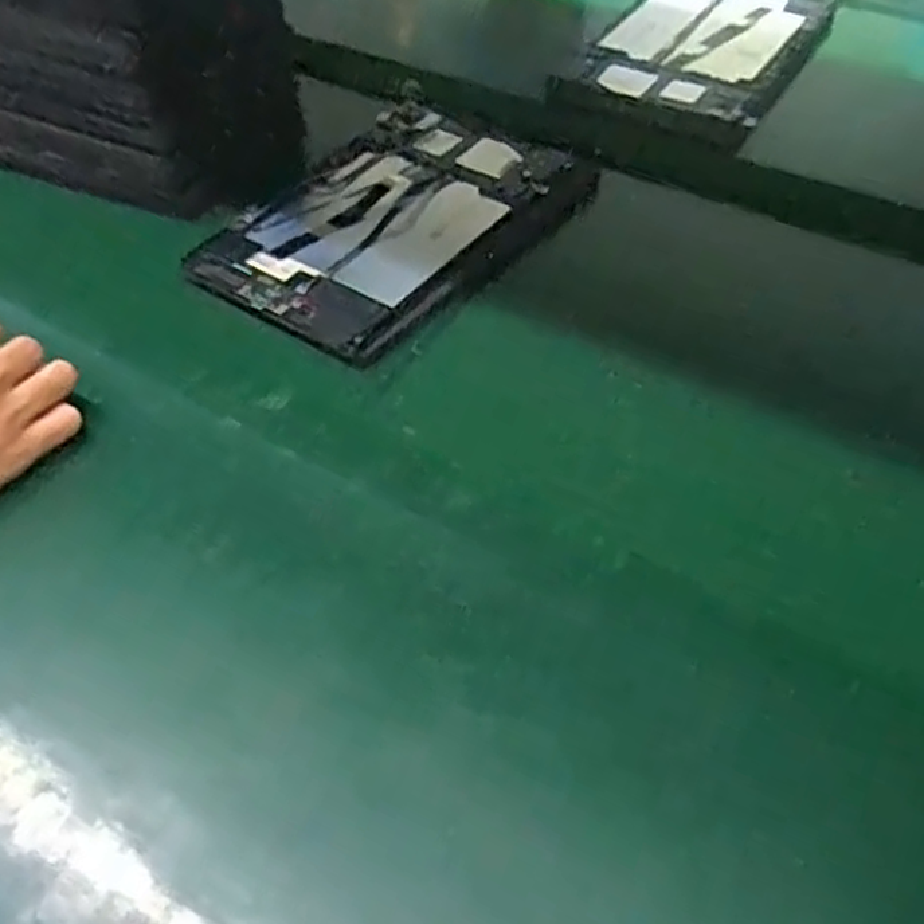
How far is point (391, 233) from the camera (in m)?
0.65
